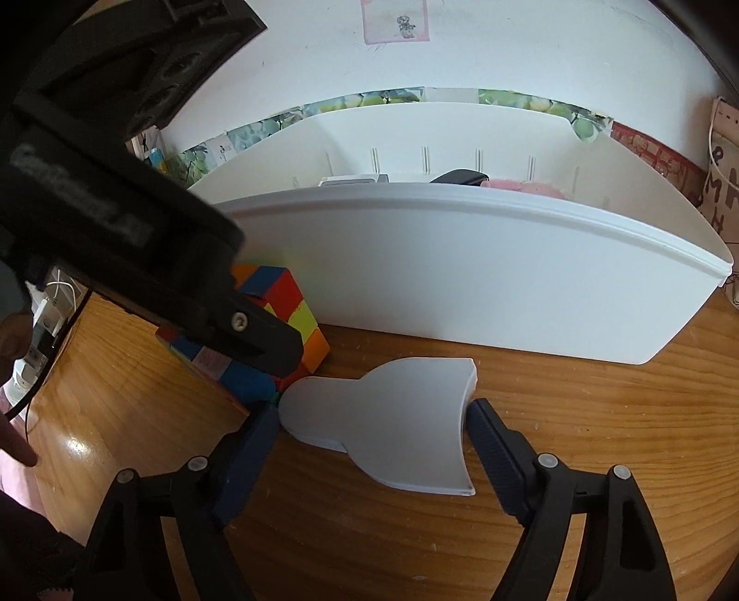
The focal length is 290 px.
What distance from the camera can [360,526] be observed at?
95 millimetres

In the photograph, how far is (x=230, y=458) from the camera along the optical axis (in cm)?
7.1

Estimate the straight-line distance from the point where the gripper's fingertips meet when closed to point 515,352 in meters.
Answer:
0.075

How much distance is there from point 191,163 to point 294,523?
0.578 meters

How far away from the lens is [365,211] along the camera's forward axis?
9.0 centimetres

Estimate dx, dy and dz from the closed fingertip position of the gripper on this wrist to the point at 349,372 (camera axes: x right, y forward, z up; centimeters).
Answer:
(-1.3, 1.4, 1.3)

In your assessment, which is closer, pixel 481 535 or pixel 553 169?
pixel 481 535

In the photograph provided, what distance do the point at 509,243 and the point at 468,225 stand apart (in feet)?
0.050

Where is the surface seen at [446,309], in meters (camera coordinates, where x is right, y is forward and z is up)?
(0.031, 0.121, 0.008)

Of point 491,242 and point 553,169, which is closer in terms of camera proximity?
point 491,242

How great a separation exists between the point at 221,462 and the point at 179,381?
12.1 cm

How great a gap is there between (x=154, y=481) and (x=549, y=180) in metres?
0.374

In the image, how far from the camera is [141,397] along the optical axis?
15.1cm

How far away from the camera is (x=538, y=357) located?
130 millimetres

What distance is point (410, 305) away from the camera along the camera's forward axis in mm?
126

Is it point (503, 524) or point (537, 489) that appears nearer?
point (537, 489)

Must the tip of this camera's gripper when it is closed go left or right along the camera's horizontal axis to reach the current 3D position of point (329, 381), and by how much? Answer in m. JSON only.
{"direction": "left", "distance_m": 0.021}

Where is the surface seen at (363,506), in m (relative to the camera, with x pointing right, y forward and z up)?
(-0.004, 0.101, -0.074)

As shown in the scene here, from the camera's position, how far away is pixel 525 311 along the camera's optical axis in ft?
0.352

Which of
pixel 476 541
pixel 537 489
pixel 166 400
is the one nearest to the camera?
pixel 537 489

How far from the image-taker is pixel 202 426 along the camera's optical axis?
13.3cm

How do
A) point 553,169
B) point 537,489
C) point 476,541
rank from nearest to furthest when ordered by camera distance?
point 537,489
point 476,541
point 553,169

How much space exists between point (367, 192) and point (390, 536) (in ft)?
0.414

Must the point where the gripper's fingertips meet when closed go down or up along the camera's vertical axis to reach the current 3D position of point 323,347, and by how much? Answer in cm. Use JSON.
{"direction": "up", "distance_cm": 2.6}

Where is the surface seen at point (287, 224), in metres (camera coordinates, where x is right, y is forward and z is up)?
(-0.034, 0.103, 0.040)

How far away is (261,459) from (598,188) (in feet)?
1.032

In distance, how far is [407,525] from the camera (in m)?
0.093
